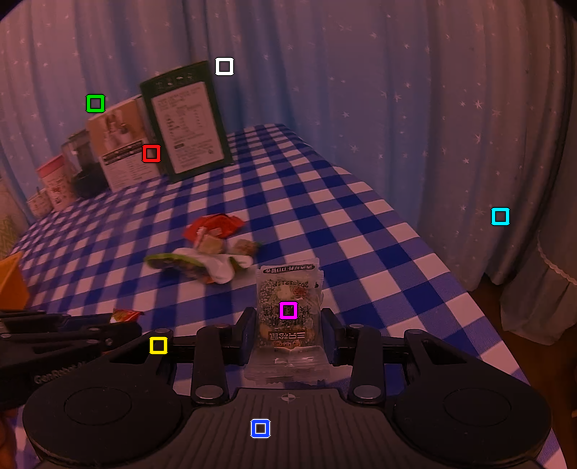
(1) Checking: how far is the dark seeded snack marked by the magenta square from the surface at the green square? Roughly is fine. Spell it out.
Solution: ninety-six centimetres
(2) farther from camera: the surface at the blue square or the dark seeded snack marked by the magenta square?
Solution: the dark seeded snack marked by the magenta square
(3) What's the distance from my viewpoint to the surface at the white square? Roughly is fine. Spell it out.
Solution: fifty-nine centimetres
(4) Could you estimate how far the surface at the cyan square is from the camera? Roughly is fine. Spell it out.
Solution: seventy-seven centimetres
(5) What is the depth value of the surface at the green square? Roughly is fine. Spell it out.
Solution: sixty-three centimetres
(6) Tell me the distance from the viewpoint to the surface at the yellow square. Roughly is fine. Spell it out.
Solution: eight centimetres
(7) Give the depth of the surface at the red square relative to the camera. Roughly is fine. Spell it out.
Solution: forty-eight centimetres
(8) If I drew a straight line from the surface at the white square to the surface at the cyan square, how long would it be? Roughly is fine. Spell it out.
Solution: one hundred four centimetres
